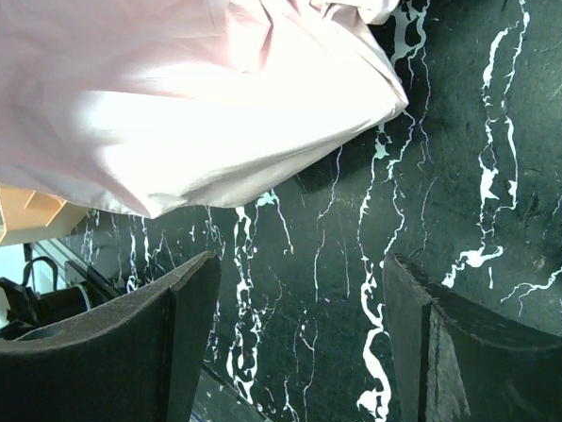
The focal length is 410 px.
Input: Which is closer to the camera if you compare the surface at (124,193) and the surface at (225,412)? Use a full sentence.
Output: Of the surface at (124,193) and the surface at (225,412), the shallower in depth is the surface at (124,193).
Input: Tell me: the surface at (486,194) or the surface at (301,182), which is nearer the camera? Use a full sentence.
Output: When the surface at (486,194) and the surface at (301,182) are compared by distance to the camera, the closer is the surface at (486,194).
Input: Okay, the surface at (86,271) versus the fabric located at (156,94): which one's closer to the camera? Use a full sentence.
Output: Between the surface at (86,271) and the fabric located at (156,94), the one more in the foreground is the fabric located at (156,94).
